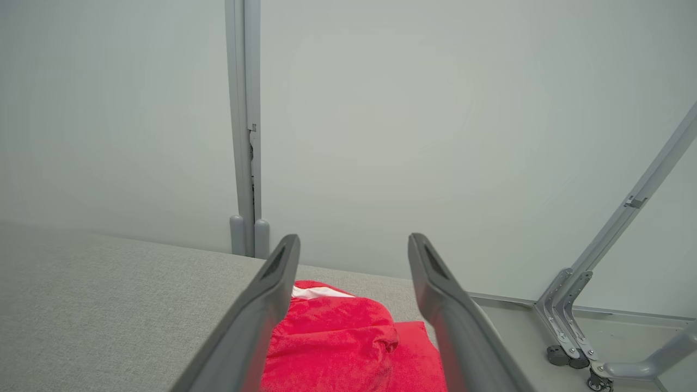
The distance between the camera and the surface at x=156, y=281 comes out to 37 centimetres.
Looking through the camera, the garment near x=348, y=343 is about 25 centimetres away.
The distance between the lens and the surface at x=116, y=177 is 70 centimetres.
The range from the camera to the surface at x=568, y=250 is 82 centimetres.
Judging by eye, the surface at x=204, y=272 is 40 centimetres from the camera.
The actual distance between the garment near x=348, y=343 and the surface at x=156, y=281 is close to 29 centimetres.
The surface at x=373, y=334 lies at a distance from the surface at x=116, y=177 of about 82 centimetres.
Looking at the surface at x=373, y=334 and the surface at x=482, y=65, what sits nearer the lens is the surface at x=373, y=334.
